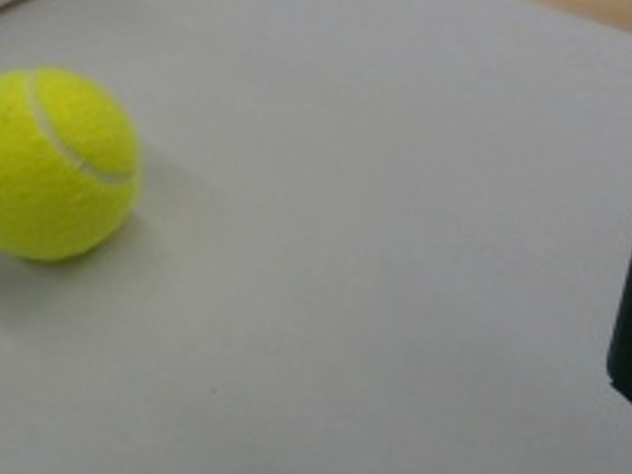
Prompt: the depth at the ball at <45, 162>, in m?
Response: 0.202 m.

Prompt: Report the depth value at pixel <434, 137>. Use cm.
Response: 31.0 cm.

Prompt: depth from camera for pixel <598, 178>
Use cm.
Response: 29.7 cm.

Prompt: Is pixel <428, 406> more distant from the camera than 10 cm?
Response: Yep.

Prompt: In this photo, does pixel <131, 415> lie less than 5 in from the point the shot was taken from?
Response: Nope.

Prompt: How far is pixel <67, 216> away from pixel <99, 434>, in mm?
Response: 69 mm.

